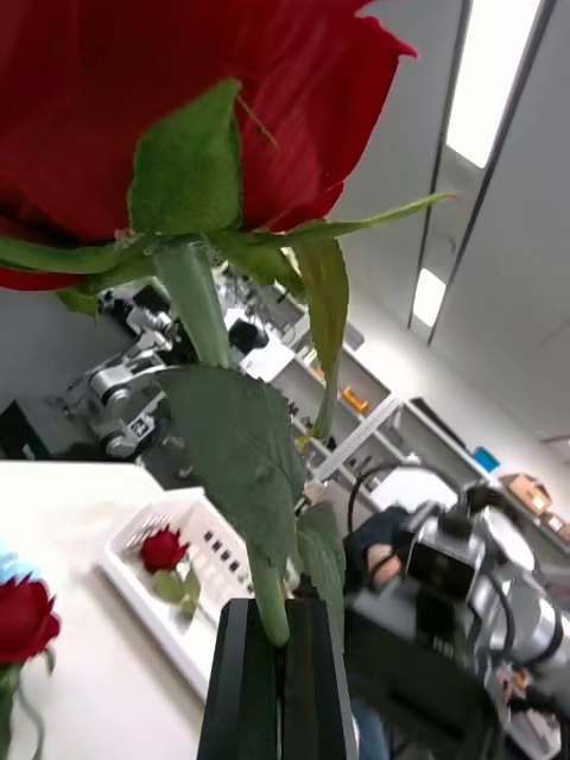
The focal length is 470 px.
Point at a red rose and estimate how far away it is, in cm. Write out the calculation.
Pixel: (26, 615)
Edge pixels: (30, 581), (30, 657)
Size in pixels = 657 - 581 = 76 px
True size ≈ 6.2 cm
Distance = focal length * true size / size in pixels = 470 * 6.2 / 76 = 38.3 cm
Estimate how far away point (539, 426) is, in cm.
541.1
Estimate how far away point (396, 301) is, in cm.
579.8
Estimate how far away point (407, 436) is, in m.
5.840
